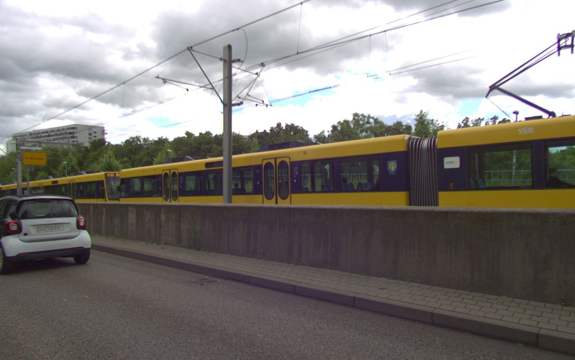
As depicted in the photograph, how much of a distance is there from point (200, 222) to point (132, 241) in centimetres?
310

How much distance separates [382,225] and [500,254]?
155cm

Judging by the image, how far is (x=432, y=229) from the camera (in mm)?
5135

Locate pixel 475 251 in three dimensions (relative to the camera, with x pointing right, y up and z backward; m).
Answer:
(2.43, -0.91, -4.80)

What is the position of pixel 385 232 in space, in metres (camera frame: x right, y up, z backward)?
(1.48, -0.77, -5.58)

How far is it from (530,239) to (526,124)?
6.17 metres

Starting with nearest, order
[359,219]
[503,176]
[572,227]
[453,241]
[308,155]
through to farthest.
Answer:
[572,227] < [453,241] < [359,219] < [503,176] < [308,155]

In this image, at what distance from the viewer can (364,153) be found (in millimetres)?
11994

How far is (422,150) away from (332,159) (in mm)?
3008

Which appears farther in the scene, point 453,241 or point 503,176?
point 503,176

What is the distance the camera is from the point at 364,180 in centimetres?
1198

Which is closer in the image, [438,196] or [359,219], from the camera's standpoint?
[359,219]

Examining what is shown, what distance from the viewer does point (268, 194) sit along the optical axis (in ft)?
47.6

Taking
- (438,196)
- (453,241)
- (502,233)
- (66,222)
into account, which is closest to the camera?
(502,233)

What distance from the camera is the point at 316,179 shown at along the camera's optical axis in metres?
13.2

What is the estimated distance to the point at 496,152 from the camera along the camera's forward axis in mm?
9712

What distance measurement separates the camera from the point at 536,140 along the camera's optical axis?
922 cm

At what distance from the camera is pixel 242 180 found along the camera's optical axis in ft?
50.5

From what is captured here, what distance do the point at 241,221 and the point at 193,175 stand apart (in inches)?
418

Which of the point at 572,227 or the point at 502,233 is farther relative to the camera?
the point at 502,233

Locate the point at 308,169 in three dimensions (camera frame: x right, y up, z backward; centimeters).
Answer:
(92, 47, -1608)

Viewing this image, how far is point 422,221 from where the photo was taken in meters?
5.21

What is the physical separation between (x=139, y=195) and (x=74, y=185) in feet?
31.1
